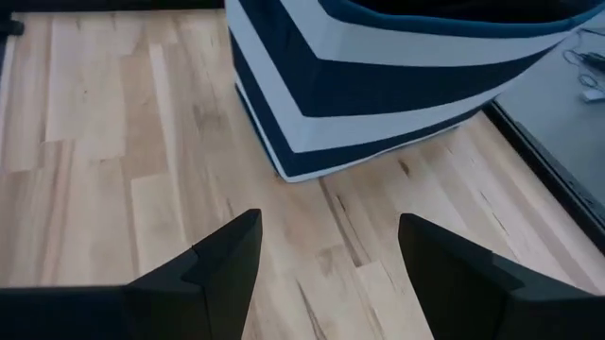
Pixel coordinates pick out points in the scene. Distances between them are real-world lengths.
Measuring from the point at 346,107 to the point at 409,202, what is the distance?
215mm

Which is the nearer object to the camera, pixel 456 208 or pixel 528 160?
pixel 456 208

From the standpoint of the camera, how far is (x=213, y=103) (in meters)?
0.447

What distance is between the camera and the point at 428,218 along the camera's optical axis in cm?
40.8

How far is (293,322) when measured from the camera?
1.013 ft

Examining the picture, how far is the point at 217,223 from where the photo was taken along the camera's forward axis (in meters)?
0.351

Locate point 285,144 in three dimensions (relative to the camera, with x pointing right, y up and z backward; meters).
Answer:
(-0.020, 0.029, -0.322)

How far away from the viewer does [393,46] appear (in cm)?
20.5

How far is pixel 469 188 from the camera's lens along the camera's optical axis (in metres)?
0.450

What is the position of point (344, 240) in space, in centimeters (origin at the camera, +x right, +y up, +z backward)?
(4.9, -8.3, -36.8)

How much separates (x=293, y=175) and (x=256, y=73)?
12.3 cm

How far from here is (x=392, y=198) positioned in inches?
16.28

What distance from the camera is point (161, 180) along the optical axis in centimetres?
36.6

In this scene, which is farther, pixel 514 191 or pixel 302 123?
pixel 514 191

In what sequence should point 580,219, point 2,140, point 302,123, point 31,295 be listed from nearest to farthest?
point 31,295 → point 302,123 → point 2,140 → point 580,219

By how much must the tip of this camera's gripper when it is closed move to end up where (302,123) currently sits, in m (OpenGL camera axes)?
(-0.011, 0.060, -0.156)

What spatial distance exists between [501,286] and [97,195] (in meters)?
0.392

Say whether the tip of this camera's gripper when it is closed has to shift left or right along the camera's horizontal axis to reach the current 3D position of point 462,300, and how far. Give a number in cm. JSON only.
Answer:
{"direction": "right", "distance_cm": 2.7}

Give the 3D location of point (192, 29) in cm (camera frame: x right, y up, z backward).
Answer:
(-19.4, 24.7, -53.0)

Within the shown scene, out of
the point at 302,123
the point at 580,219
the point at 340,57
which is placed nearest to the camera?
the point at 340,57

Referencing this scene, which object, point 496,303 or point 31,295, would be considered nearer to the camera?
point 31,295

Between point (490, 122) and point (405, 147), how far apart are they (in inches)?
7.87

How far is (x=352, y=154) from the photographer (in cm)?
36.6

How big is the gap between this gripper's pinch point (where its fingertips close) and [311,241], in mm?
258

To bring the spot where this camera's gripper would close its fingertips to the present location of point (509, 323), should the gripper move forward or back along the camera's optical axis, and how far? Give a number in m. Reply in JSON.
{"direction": "back", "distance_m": 0.051}

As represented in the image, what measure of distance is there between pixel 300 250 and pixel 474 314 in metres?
0.293

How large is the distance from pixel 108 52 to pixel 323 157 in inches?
15.10
